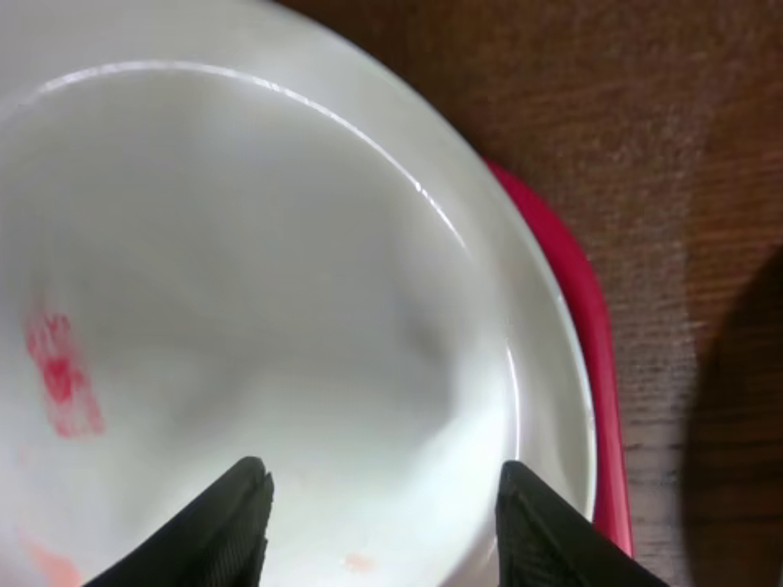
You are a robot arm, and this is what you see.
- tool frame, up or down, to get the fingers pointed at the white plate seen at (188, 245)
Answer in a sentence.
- To aim directly at the white plate seen at (188, 245), the end effector must shift, in its own frame, up.
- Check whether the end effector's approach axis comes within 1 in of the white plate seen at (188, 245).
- no
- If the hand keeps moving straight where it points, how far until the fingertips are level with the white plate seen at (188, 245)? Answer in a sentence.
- The forward offset of the white plate seen at (188, 245) from the gripper's fingertips along the tool axis is 0.045 m.
